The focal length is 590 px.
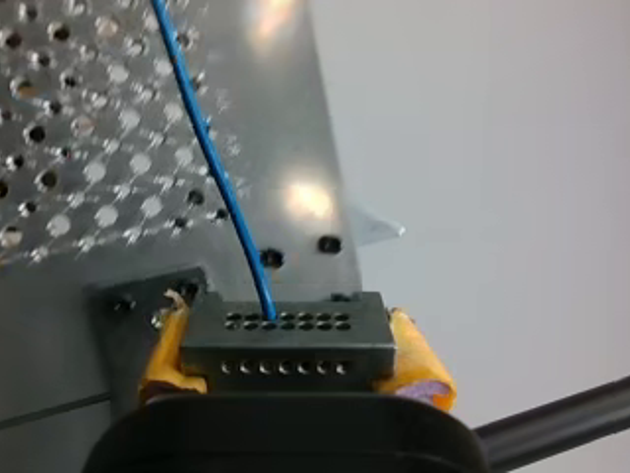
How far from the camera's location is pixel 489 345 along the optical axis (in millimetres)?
355

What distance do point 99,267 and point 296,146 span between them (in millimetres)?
105

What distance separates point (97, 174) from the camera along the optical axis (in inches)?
9.95

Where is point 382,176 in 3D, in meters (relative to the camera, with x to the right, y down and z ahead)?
(0.036, -0.032, 0.318)

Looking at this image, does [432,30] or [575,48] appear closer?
[432,30]

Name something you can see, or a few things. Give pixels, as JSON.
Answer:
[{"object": "black connector", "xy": [288, 339]}]

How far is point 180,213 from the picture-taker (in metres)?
0.264

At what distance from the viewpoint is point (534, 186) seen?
0.351 meters

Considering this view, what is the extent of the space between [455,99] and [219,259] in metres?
0.158

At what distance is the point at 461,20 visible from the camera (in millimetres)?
326

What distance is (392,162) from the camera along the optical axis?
320 mm

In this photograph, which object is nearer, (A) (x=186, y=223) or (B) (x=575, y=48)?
(A) (x=186, y=223)

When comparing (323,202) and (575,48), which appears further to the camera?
(575,48)

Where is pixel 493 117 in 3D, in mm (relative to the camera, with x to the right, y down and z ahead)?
(98, -66, 338)

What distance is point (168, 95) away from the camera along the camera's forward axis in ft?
0.854

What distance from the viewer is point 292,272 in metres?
0.282

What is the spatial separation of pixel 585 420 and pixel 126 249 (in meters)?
0.293

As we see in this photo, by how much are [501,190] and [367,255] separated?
0.289 feet
